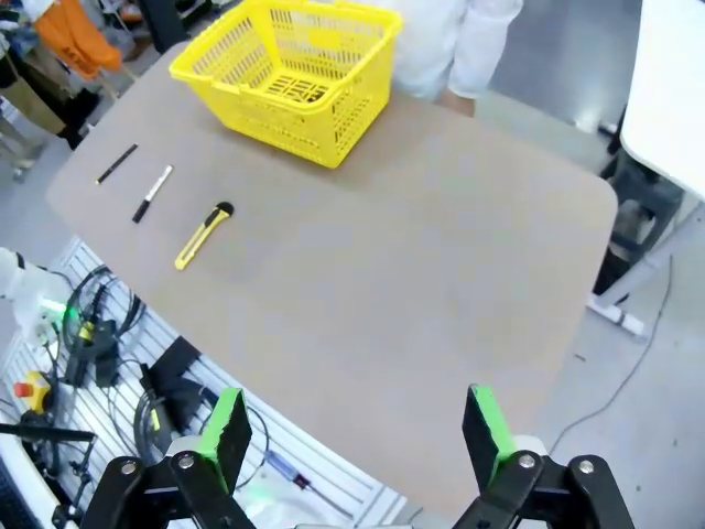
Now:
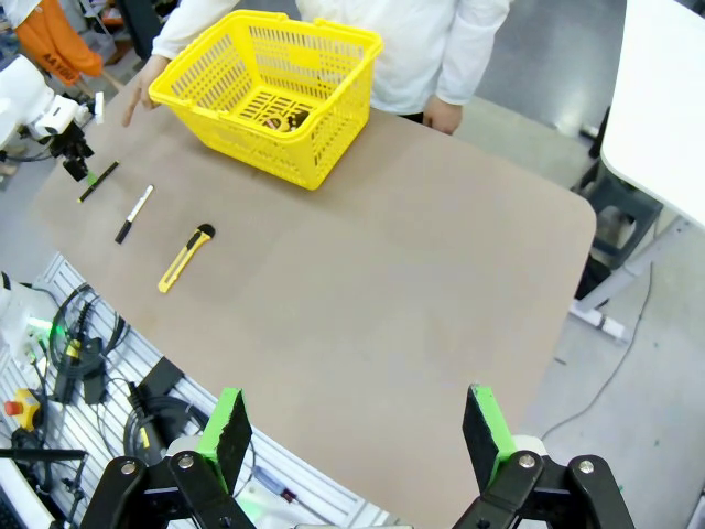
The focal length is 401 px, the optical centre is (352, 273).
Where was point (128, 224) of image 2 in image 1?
[146, 203]
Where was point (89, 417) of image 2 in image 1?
[100, 400]
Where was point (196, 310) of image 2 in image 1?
[212, 287]
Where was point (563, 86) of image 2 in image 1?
[581, 83]
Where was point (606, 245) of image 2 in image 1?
[625, 240]
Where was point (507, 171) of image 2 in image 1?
[528, 152]
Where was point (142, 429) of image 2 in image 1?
[153, 411]
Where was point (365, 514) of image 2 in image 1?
[380, 501]
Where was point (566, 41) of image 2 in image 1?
[584, 38]
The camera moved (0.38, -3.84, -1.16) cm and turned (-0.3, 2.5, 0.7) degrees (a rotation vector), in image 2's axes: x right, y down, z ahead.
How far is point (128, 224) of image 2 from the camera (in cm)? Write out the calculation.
Match in image 1: (146, 203)
Lens distortion: too large to triangulate
Depth: about 70.5 cm
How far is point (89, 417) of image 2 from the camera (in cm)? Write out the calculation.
Match in image 1: (100, 400)
Lens distortion: too large to triangulate
Depth: about 72.1 cm
